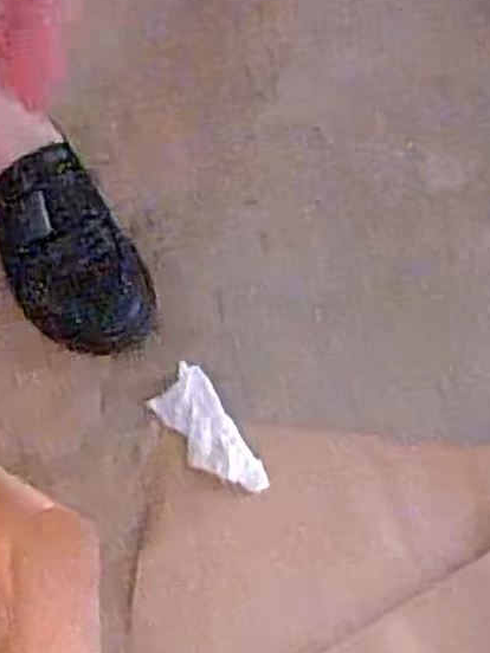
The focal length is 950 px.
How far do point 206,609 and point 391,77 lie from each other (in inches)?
19.16

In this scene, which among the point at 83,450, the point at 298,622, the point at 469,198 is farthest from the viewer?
the point at 469,198

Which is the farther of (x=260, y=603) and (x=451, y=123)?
(x=451, y=123)

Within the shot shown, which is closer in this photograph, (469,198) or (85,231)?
(85,231)

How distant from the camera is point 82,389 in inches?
25.35

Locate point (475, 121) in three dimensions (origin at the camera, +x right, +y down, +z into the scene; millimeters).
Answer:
(188, -168, 814)

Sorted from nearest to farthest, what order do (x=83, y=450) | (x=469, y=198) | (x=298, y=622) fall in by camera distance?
(x=298, y=622)
(x=83, y=450)
(x=469, y=198)

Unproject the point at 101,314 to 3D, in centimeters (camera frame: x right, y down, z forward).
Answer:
(-10.2, -0.9, 66.5)

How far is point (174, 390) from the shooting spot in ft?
2.116

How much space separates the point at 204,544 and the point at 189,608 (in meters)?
0.042

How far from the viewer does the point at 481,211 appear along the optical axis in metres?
0.769

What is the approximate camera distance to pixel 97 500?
606 millimetres

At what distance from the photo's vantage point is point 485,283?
0.731 meters

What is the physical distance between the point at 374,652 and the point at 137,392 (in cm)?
22.9

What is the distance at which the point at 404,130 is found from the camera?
0.809m

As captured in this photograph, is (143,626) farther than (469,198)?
No

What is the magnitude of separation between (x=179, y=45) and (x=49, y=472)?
378 millimetres

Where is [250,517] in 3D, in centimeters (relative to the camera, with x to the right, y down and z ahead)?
(0.3, 12.3, 60.1)

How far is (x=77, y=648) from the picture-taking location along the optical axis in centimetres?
55.6

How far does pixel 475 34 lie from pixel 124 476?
0.501 m

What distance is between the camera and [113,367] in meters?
0.652

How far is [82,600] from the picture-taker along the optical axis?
1.885 feet

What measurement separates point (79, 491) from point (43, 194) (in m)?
0.214
